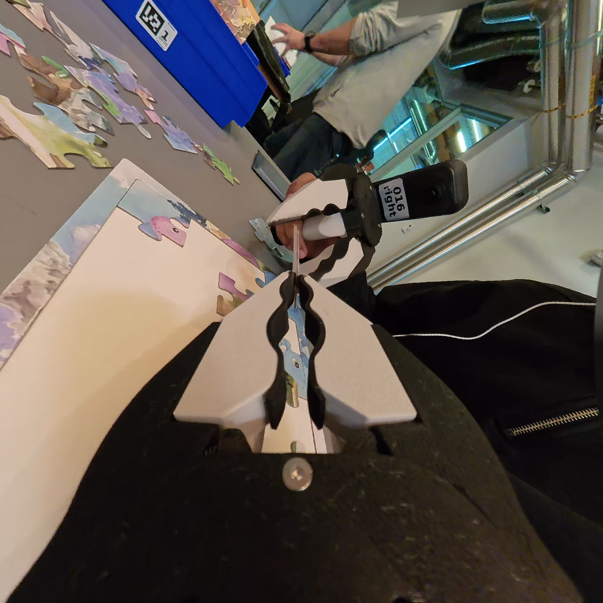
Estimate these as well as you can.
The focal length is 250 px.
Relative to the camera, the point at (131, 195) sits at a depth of 0.6 ft.
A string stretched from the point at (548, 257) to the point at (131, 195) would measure 10.6 ft.
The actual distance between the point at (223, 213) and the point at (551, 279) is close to 9.9 ft.
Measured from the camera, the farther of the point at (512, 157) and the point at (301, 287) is the point at (512, 157).
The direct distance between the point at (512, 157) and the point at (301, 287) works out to 12.1 ft.
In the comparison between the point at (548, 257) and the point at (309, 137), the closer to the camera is the point at (309, 137).
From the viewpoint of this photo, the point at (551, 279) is 7.3 ft away.
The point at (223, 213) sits 0.9 ft from the camera.
